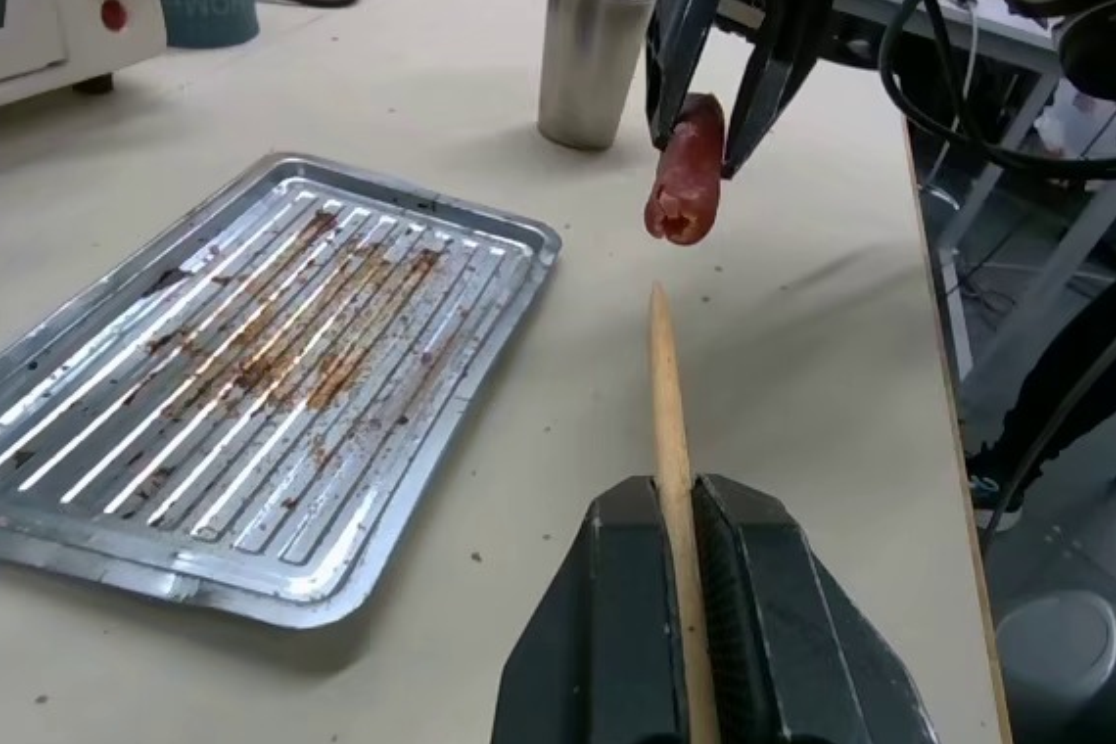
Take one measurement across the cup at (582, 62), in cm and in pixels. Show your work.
Real span ≈ 5.1 cm
Edges: (542, 58), (634, 67)
Span in the image = √((634 − 542)² + (67 − 58)²) = 92 px
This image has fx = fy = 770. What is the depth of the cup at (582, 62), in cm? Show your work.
Distance = focal length × real span ÷ span in the image = 770 × 5.1 ÷ 92 = 42.7 cm
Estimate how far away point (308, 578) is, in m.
0.203
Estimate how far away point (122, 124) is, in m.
0.358
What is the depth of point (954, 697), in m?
0.221
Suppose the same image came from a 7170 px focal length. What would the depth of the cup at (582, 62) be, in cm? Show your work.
Distance = focal length × real span ÷ span in the image = 7170 × 5.1 ÷ 92 = 397.5 cm
